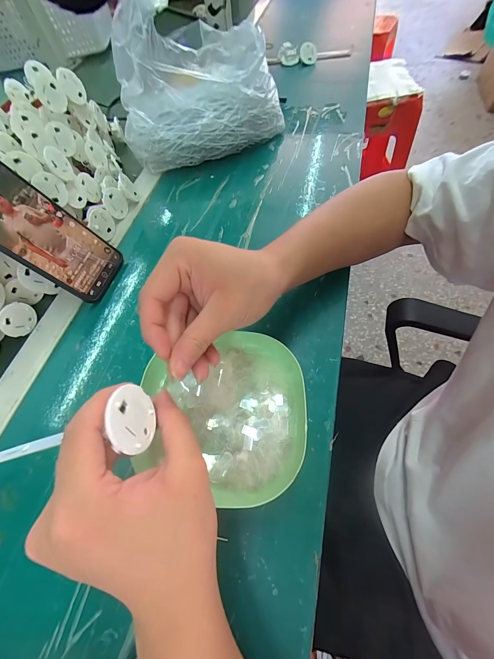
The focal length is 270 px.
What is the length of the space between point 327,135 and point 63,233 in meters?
0.45

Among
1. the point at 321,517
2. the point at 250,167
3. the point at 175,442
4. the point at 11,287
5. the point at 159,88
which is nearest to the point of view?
the point at 175,442

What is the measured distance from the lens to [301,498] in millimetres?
214

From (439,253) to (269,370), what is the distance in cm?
22.4

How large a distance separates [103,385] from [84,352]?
49mm

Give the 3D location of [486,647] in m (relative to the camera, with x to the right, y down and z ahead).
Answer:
(0.177, 0.236, 0.195)

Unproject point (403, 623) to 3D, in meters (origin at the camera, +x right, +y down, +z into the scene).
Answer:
(0.185, 0.351, 0.313)

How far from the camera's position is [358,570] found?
329 millimetres

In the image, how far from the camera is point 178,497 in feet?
0.45

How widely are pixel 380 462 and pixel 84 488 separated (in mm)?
388

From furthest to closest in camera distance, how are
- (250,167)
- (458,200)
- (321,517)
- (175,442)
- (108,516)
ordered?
(250,167), (458,200), (321,517), (175,442), (108,516)

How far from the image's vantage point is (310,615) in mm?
180

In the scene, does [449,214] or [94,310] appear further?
[94,310]

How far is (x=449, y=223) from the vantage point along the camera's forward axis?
0.858 ft

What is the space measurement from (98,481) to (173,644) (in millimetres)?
86

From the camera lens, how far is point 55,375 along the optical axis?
0.28 metres

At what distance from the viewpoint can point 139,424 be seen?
158 millimetres

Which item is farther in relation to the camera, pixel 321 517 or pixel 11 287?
pixel 11 287

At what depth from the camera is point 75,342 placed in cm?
29.6

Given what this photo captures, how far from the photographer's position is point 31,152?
0.36 metres

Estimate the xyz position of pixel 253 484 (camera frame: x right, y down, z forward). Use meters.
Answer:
(0.005, 0.123, 0.210)

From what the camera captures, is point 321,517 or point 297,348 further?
point 297,348

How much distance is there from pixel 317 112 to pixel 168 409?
0.59 m
